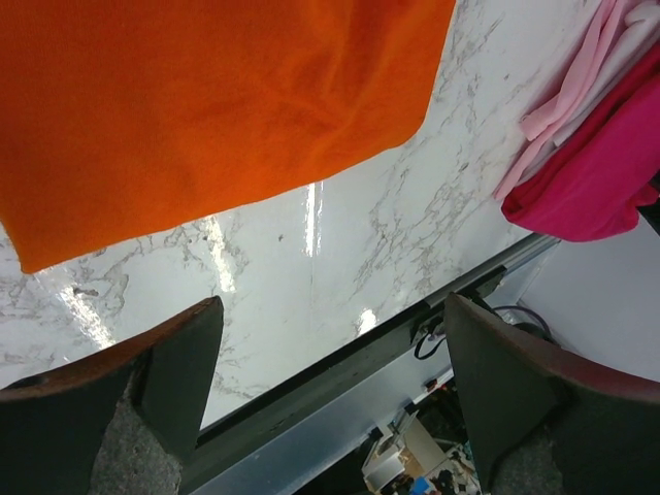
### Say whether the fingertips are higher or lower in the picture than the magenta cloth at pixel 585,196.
Lower

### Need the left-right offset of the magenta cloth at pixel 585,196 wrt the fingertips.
10.0 inches right

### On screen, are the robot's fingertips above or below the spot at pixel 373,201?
Below

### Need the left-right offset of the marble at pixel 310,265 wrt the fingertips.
0.7 inches left

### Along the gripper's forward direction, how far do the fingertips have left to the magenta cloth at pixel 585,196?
About 8.6 inches

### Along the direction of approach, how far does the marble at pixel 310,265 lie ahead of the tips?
About 4.6 inches

